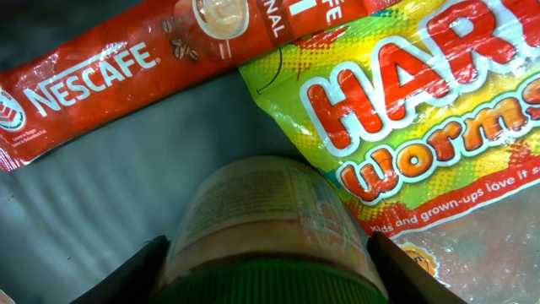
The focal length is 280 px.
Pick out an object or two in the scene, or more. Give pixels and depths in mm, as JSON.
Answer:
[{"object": "jar", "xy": [270, 210], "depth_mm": 75}]

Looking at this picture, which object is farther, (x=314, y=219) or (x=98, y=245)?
(x=98, y=245)

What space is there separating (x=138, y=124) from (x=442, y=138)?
10.5cm

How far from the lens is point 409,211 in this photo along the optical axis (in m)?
0.090

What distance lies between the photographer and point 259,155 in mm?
108

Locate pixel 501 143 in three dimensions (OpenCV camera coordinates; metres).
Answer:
(0.069, -0.003, 0.081)

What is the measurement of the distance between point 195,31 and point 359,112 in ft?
0.184

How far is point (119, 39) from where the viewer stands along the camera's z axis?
0.276ft

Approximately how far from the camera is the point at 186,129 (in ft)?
0.348

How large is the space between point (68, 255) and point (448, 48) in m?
0.172

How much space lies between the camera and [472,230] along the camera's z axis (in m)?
0.092

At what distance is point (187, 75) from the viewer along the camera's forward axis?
3.52 inches

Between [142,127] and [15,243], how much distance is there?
81 mm

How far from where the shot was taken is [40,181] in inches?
4.46

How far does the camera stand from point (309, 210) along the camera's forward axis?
77mm

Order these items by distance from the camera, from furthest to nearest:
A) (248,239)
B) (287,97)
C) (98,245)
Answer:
(98,245) → (287,97) → (248,239)

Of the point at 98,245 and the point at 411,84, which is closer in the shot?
the point at 411,84

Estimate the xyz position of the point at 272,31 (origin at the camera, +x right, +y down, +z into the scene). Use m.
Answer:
(0.001, -0.037, 0.084)
